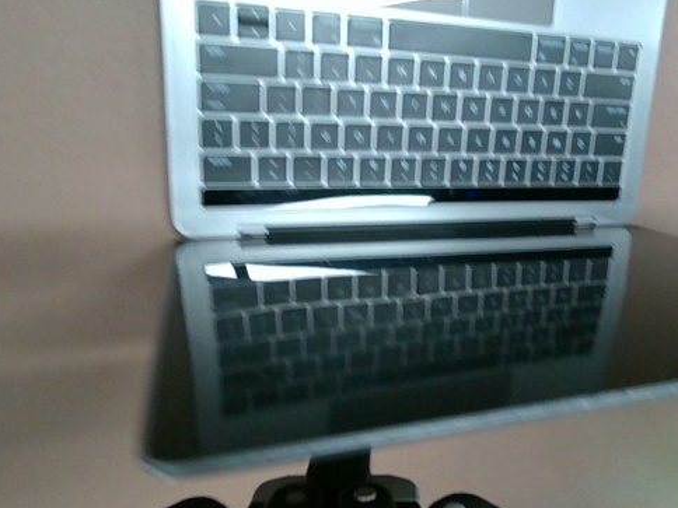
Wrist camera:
Distance of the laptop @ (404, 132) relative to the spot at pixel (334, 143)?
=> 42 millimetres
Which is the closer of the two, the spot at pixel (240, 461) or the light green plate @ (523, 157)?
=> I don't see any light green plate in this image.
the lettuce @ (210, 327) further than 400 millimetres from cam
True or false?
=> I can't tell, because I don't see any lettuce.
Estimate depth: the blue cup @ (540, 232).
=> I don't see the blue cup anywhere in the frame.
